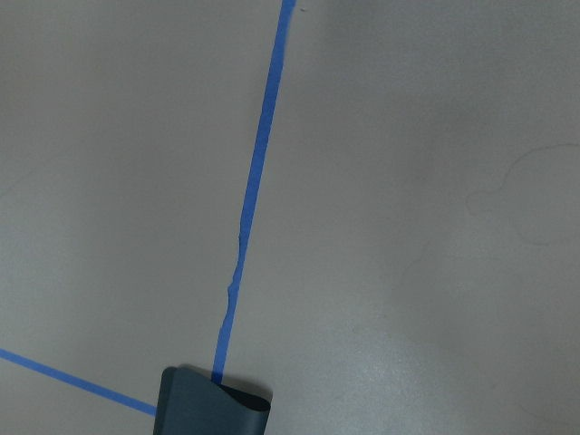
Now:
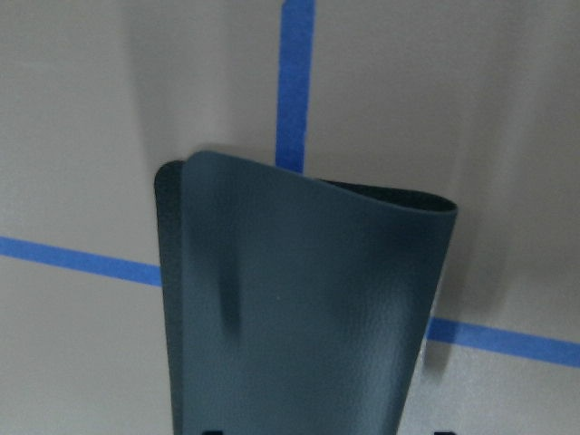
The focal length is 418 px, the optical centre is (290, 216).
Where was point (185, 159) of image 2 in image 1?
[176, 367]
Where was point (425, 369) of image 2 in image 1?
out of view
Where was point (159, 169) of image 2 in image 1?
[165, 369]
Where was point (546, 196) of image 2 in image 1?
[303, 407]
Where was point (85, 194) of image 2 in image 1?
[130, 371]
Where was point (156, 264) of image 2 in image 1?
[154, 406]
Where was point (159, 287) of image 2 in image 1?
[154, 416]
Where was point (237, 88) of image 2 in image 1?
[201, 347]
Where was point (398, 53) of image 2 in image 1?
[256, 350]
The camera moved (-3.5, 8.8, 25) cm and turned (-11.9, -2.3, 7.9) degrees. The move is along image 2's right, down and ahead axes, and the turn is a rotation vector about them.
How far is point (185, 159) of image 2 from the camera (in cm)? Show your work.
Same point in image 1: (176, 367)
Lens distortion: small
Corrected for the turn = (176, 367) rotated by (11.9, 2.3, -7.9) degrees = (214, 286)
Shift in y = 286 - 159 = 127 px
Pixels from centre = 286 - 216 = 70 px
Depth = (focal length · move down - pixels from centre · move ahead) / shift = (418 · 8.8 - 70 · 25) / 127 = (3678.4 - 1750) / 127 = 1928.4 / 127 = 15.2 cm
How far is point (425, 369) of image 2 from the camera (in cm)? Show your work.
Same point in image 1: out of view, so can't triangulate
Estimated depth ≈ 16.1 cm
